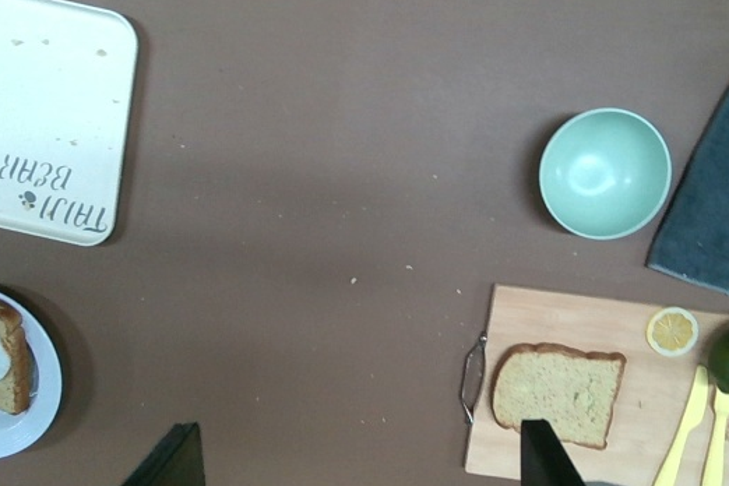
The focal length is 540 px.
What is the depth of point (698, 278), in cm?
61.2
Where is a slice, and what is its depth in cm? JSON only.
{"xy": [560, 384], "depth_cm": 62.8}
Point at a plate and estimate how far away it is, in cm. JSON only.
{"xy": [39, 63], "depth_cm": 60.2}
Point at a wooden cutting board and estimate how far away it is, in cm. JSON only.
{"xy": [588, 324], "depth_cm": 61.6}
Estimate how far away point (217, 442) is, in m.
0.670
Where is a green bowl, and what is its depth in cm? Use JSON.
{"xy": [605, 175], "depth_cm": 58.9}
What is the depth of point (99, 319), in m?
0.650
